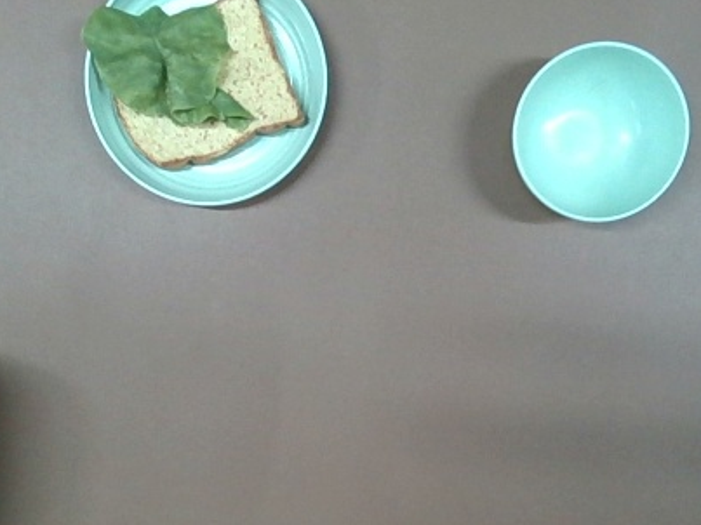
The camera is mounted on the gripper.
Estimate the distance between the camera and the green bowl seen at column 600, row 117. I need it in cm. Format: JSON -> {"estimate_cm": 55.8}
I'd like to know the width of the green bowl seen at column 600, row 117. I need it in cm. Format: JSON -> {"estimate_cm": 13.4}
